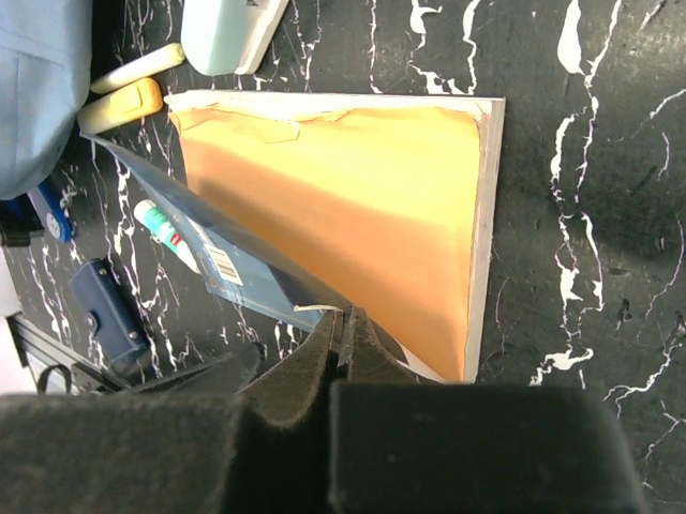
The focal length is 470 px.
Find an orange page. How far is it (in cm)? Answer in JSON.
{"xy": [363, 203], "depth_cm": 23.6}
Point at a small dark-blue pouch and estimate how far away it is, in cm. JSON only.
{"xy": [106, 311], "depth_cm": 47.5}
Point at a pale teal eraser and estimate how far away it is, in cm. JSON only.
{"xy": [224, 27], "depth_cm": 23.4}
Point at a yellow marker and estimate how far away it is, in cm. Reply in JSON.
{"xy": [122, 104], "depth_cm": 34.4}
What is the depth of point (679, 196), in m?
0.174
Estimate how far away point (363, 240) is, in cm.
24.5
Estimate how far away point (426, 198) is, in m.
0.214
